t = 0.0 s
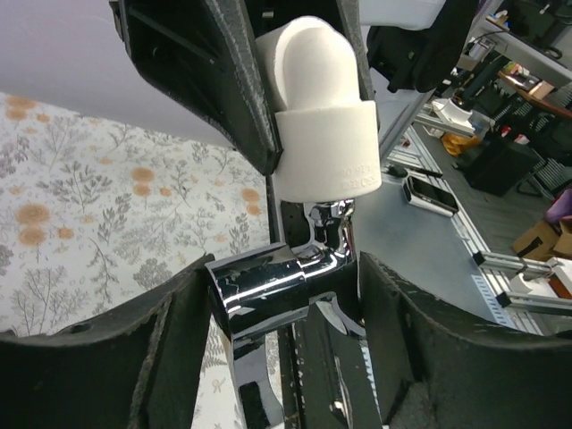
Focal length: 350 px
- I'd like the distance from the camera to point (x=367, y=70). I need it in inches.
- 5.1 inches
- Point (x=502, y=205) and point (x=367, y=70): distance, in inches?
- 140.6 inches
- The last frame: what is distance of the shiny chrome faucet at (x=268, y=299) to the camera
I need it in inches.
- 4.6 inches
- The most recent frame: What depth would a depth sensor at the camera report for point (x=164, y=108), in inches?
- 29.9 inches
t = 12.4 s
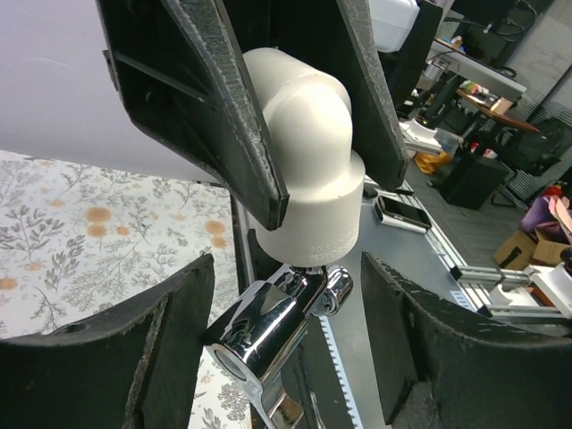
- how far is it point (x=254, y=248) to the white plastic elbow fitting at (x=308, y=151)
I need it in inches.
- 22.8 inches
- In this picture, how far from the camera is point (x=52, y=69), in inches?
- 24.3 inches
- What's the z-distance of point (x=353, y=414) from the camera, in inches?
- 19.0 inches
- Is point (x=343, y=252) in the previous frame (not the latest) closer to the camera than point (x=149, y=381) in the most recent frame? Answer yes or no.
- no
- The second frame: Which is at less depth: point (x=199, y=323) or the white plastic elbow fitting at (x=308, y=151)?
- the white plastic elbow fitting at (x=308, y=151)
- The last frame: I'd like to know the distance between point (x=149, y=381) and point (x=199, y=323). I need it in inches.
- 1.7 inches
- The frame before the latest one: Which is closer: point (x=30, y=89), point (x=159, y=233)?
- point (x=159, y=233)
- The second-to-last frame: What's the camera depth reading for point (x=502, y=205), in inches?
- 124.3 inches
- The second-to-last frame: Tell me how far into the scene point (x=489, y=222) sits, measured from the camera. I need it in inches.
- 110.9 inches
